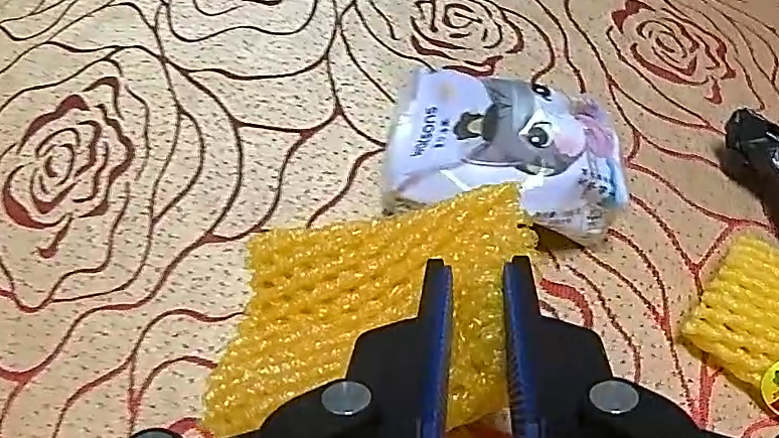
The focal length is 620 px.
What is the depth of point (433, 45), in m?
0.26
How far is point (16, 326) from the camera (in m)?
0.14
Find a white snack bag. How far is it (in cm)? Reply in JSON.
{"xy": [506, 155], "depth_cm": 17.1}
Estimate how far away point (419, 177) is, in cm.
16.8
